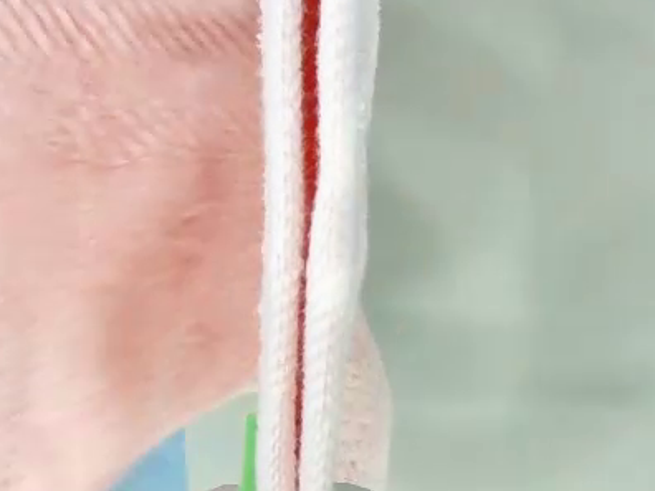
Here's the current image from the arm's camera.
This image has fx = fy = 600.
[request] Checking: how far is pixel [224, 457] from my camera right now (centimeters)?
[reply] 60.5 cm.
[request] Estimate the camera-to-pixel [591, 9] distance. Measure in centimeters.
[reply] 41.1 cm.
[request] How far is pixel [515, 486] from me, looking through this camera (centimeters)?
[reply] 49.7 cm.
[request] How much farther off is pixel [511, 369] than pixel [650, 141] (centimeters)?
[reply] 7.0 cm.
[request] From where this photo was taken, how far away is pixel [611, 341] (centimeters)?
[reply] 44.9 cm.
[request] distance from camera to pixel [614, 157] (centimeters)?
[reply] 42.6 cm.
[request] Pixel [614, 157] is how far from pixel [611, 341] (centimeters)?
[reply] 14.7 cm.
